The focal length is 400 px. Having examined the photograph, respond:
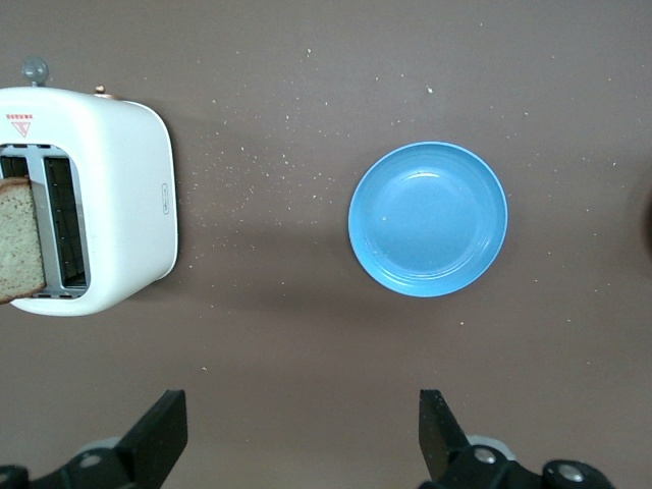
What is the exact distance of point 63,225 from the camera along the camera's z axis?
0.39m

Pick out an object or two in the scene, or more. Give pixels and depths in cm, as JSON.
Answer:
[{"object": "blue plate", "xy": [428, 219], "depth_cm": 51.2}, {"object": "white toaster", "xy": [117, 193], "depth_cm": 38.5}]

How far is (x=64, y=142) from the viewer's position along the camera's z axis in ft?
1.17

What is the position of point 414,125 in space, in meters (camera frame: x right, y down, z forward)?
(0.106, -0.154, 0.494)

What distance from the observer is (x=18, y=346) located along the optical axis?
595 mm

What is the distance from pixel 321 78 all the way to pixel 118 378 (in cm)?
52.6

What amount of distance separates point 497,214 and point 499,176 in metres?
0.05

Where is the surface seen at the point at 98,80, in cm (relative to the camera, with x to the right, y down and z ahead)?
(-29.4, -21.4, 49.8)

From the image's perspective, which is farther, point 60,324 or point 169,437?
point 60,324

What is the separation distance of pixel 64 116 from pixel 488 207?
467 mm

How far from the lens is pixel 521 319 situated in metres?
0.55

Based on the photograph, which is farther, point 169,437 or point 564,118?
point 564,118

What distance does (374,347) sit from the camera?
1.856 ft

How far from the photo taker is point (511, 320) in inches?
21.50

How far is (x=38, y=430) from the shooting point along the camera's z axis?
2.062 ft

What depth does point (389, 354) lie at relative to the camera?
1.859 feet

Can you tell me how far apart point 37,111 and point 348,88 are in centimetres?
32.5
